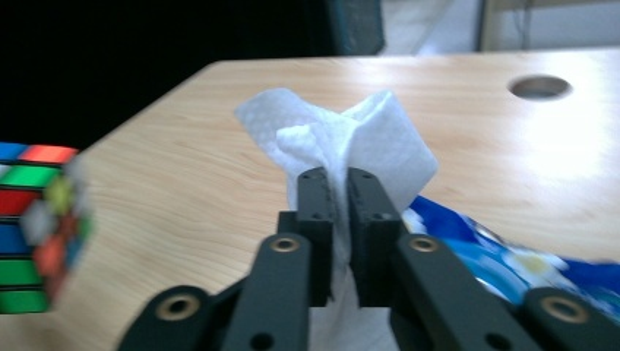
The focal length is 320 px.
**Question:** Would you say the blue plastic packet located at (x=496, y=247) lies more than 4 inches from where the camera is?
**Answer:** yes

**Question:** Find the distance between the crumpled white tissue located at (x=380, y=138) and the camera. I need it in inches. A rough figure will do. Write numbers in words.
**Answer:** five inches

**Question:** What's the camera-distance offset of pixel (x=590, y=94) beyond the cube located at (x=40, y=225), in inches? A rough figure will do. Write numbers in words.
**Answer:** six inches

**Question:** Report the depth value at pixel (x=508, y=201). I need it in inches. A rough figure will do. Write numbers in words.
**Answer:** nine inches

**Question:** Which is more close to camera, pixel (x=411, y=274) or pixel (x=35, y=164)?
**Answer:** pixel (x=411, y=274)

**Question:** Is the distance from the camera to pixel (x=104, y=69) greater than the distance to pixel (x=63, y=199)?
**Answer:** yes

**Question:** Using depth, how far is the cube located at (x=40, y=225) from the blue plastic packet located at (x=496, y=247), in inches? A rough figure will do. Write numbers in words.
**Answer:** nine inches

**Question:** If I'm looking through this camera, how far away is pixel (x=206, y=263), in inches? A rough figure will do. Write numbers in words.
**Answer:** ten inches

